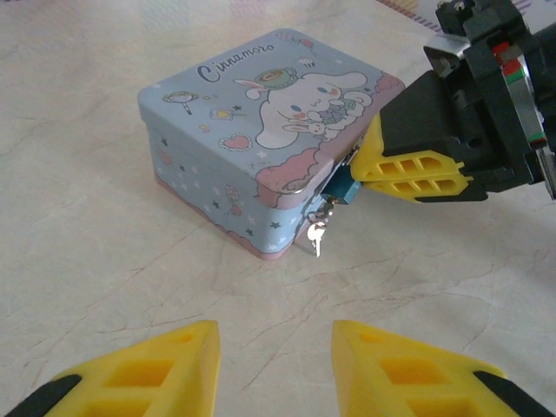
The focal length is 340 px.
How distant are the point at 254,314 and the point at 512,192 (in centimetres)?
27.5

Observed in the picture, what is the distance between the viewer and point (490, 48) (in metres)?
0.137

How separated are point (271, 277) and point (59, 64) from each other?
0.328 meters

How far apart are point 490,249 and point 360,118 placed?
154mm

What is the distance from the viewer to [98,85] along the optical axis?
344 millimetres

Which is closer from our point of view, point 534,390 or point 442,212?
point 534,390

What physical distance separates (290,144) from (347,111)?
0.059 m

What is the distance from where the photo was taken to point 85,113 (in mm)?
315

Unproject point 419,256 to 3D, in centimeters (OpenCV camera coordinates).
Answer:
(11.1, 3.6, 25.9)

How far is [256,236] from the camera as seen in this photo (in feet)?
0.729

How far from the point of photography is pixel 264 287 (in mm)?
226

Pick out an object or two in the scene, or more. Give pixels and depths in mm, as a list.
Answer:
- pastel blue-pink cartoon tin [261, 139]: 206 mm
- padlock [340, 187]: 213 mm
- small silvery key [316, 236]: 246 mm

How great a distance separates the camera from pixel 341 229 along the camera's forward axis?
0.873ft

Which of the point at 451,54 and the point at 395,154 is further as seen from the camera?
the point at 451,54

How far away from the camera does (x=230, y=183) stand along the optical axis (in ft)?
0.666

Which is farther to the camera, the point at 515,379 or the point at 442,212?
the point at 442,212

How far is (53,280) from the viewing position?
211 mm

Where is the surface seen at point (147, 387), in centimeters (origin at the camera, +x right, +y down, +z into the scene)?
(-2.2, 3.2, 6.0)
